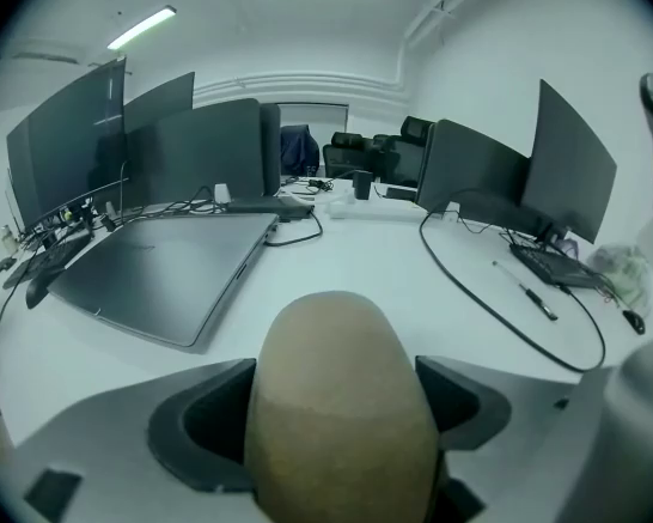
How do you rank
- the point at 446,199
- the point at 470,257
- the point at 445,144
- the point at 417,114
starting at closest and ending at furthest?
the point at 470,257 → the point at 445,144 → the point at 446,199 → the point at 417,114

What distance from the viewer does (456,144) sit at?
34.1 centimetres

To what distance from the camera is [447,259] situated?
0.290 metres

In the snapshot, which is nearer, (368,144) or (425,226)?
(425,226)

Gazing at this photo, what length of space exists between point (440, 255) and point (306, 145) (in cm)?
152.0

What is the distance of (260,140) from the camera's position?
0.360 metres

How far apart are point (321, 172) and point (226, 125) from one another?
2.011 m

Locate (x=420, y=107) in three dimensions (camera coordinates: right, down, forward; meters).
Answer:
(1.288, -2.203, 1.915)

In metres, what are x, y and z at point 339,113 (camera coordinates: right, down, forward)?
(0.182, -2.500, 2.555)

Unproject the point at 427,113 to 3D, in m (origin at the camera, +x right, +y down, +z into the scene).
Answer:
(1.283, -1.956, 1.773)

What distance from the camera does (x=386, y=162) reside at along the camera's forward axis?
1.205 m

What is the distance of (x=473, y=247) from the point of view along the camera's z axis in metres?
0.340

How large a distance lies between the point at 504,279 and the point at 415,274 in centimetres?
19.1

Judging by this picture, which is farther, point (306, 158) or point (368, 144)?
point (368, 144)

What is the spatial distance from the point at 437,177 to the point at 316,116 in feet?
10.359

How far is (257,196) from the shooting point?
1.445ft

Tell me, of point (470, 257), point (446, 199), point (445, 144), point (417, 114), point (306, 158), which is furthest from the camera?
point (417, 114)

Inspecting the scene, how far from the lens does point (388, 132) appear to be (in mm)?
2578

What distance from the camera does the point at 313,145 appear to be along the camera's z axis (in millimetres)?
1409

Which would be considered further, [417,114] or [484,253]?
[417,114]

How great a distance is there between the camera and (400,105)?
7.544ft

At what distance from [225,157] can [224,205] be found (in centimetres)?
12.0

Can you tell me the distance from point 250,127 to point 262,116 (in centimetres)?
3.8
